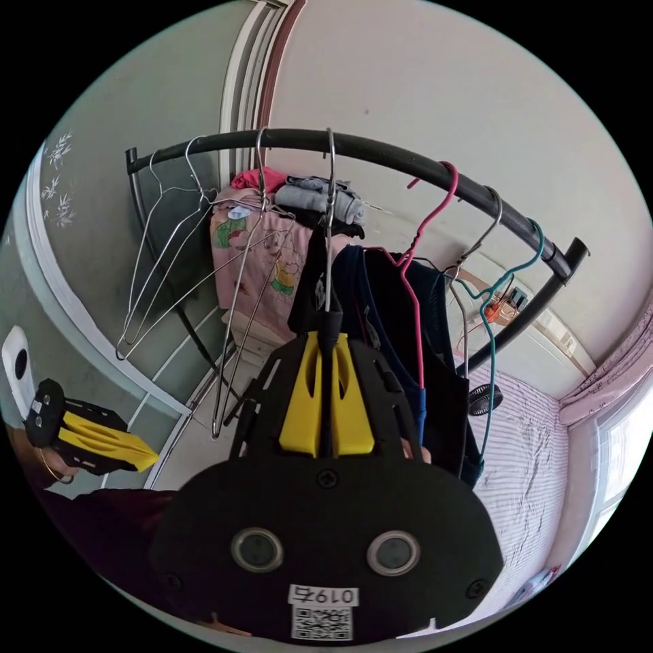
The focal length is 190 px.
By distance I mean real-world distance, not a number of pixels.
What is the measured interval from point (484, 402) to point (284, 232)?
1226 millimetres

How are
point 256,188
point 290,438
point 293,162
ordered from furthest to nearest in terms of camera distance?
point 293,162
point 256,188
point 290,438

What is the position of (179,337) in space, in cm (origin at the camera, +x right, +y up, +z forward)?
(-93.7, -4.5, 98.7)

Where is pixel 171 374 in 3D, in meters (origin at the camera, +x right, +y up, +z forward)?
(-1.036, -0.288, 0.981)

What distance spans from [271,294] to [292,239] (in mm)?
331

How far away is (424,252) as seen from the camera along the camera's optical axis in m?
1.088

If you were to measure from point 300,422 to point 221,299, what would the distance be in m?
1.221

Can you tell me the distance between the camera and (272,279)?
0.955 meters

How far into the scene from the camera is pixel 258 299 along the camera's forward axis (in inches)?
40.65

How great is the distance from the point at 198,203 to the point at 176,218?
154 mm

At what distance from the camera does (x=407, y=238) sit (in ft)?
3.568

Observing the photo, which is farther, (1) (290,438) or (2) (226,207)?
(2) (226,207)

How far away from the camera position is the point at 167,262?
2.360 ft

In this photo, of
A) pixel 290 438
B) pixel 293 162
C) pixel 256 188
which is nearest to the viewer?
pixel 290 438

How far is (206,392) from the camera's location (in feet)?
4.069

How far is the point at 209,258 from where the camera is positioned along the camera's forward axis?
3.148 feet

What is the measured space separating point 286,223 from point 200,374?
123.2 centimetres

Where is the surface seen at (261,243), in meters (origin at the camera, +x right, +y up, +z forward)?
(-0.333, 0.432, 0.857)

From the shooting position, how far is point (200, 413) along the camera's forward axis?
116.9 centimetres

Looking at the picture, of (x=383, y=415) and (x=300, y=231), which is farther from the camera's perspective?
(x=300, y=231)

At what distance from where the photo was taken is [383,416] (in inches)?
2.61

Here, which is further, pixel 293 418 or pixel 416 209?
pixel 416 209

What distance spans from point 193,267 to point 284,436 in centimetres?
118.7
